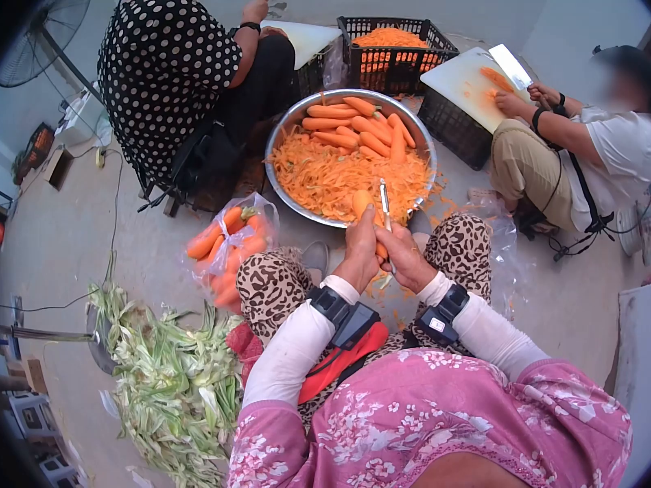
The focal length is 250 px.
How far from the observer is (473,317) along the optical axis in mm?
315

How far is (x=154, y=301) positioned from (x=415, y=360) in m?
0.926

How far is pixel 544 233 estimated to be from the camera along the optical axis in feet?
2.464

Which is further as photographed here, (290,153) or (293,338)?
(290,153)

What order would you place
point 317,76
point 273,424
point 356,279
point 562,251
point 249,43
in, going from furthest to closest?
point 317,76 > point 562,251 > point 249,43 > point 356,279 > point 273,424

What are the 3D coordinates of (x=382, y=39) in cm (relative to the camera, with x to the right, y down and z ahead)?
(22.7, -87.7, 78.8)

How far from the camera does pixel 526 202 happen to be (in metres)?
0.737

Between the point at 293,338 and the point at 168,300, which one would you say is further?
the point at 168,300

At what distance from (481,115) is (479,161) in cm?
26.6

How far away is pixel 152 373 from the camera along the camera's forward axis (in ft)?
2.047

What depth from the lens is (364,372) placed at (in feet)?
1.042

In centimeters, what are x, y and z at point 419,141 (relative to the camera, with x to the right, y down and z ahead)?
(32.3, -35.9, 77.3)

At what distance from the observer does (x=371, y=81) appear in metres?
0.894

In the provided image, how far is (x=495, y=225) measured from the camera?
71.1 centimetres

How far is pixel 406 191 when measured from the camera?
694 millimetres

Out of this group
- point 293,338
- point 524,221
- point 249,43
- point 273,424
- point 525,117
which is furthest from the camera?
point 524,221

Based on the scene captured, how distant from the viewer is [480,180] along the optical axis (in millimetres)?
846

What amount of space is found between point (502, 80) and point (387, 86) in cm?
52.1

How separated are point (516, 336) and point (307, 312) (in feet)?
1.041

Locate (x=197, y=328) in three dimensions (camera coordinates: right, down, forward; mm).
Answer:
(-448, 293, 757)

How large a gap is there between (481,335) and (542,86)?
957 millimetres

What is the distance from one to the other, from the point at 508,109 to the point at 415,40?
0.562m

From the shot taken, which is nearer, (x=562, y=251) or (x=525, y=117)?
(x=525, y=117)
